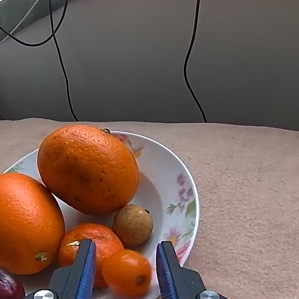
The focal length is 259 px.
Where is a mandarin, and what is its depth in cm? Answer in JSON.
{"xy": [107, 243], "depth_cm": 15.0}
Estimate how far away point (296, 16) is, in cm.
23.5
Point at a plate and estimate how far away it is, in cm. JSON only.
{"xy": [185, 186], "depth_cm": 17.2}
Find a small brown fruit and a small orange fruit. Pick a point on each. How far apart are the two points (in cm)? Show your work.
Small brown fruit: pixel (132, 225), depth ≈ 16.1 cm
Small orange fruit: pixel (127, 272), depth ≈ 12.4 cm
Gap in the image plane ≈ 1.9 cm
Depth gap = 16.1 − 12.4 = 3.7 cm
Distance = √(gap in the image plane² + depth gap²) = √(1.9² + 3.7²) = 4.2 cm
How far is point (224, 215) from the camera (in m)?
0.183
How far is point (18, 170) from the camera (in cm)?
22.9
